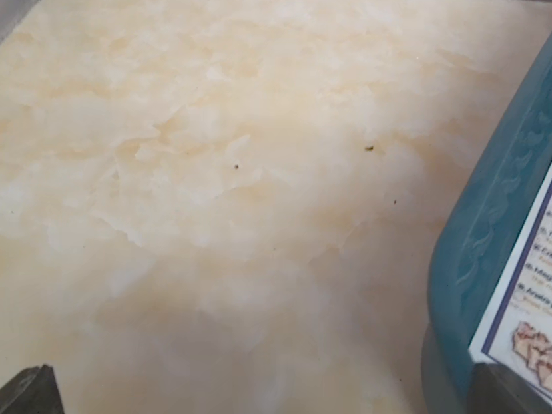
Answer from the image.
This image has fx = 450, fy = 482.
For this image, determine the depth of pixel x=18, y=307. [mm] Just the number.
208
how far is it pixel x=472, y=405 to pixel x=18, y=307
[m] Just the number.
0.191
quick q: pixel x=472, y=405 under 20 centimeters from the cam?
yes
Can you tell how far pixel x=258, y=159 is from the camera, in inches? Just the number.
10.4
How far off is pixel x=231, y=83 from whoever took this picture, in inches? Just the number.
12.0
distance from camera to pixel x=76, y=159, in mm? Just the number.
259
